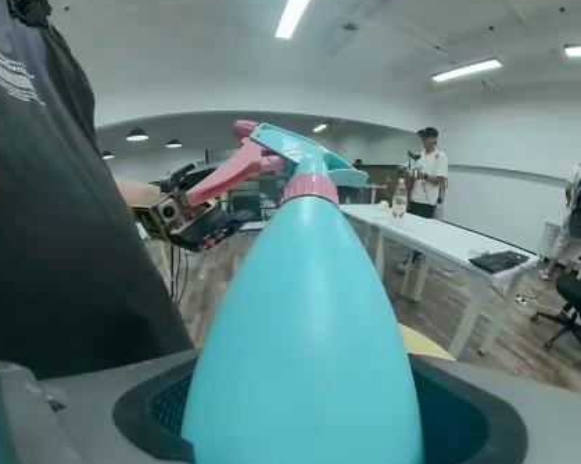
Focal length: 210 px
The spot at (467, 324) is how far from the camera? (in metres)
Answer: The camera is 0.786 m from the spot at (467, 324).
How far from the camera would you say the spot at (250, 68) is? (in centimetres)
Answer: It's 330.0 cm away.
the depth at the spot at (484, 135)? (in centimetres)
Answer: It's roughly 327.1 cm from the lens.
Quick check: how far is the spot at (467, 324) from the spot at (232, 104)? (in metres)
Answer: Just about 4.339 m.
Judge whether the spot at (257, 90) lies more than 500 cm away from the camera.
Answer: Nope
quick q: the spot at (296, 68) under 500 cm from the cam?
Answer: Yep
